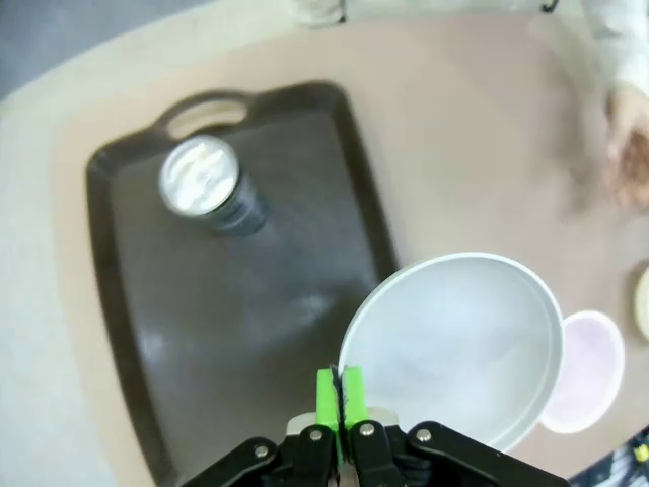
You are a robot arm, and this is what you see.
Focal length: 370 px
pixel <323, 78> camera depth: 34.9 centimetres
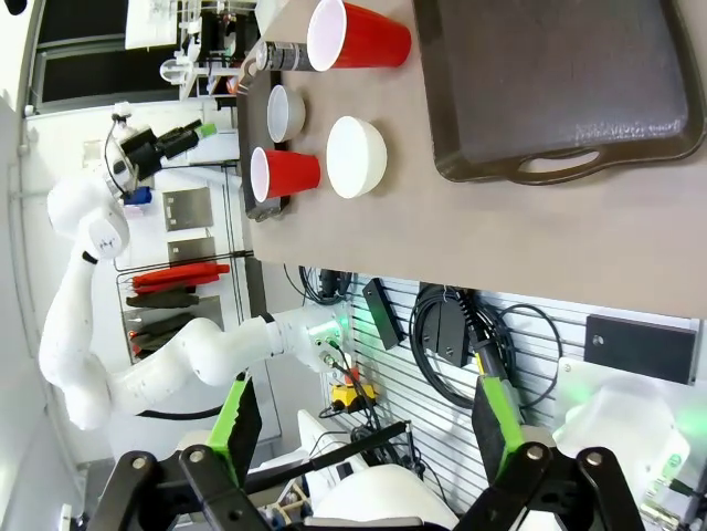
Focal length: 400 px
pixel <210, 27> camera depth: 237.4 centimetres
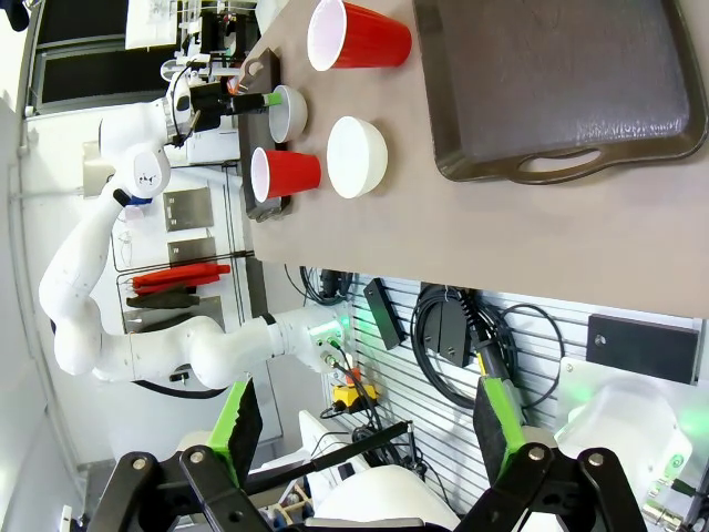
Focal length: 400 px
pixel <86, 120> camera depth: 349.2 centimetres
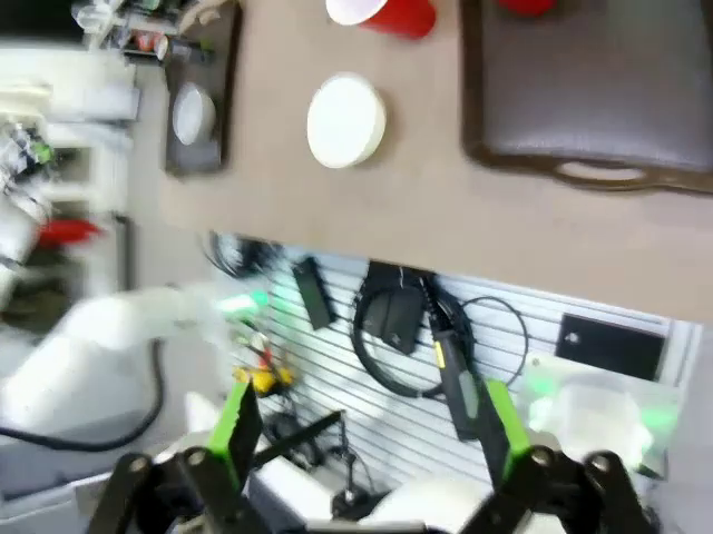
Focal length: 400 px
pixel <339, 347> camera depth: 78.8 centimetres
